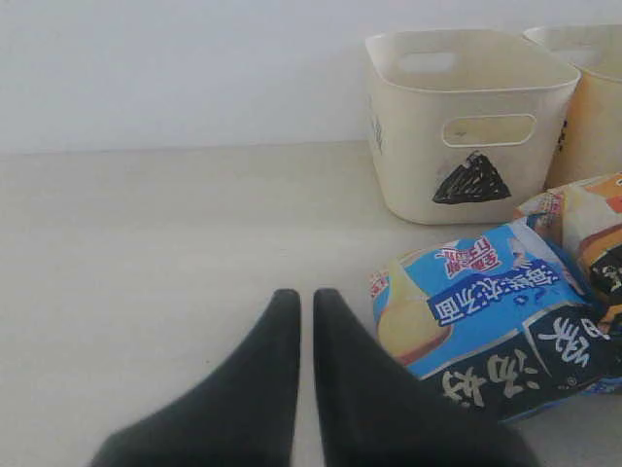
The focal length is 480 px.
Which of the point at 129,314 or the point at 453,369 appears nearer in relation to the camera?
the point at 453,369

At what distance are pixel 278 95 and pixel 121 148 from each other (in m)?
0.234

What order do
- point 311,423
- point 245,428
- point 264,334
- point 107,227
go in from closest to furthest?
point 245,428 < point 264,334 < point 311,423 < point 107,227

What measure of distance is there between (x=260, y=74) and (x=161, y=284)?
32.2cm

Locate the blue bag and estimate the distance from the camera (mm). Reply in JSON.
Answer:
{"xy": [485, 322], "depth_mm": 243}

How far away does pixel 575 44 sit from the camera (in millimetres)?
608

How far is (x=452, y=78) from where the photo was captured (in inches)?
24.82

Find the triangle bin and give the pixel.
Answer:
[466,125]

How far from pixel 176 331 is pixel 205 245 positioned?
4.51 inches

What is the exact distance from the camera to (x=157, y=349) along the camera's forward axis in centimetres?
35.9

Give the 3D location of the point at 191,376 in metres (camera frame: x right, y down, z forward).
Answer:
(-0.082, 0.115, 0.338)

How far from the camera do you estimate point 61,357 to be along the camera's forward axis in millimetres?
356

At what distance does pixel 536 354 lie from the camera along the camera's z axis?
0.231 meters

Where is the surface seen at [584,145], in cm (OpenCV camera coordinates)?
(26.6, -6.4, 46.6)

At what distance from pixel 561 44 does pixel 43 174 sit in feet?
2.224

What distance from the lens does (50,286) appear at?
1.403ft

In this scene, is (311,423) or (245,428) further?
(311,423)

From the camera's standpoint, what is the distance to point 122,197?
22.17 inches

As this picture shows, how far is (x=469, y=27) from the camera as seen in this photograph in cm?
60.1
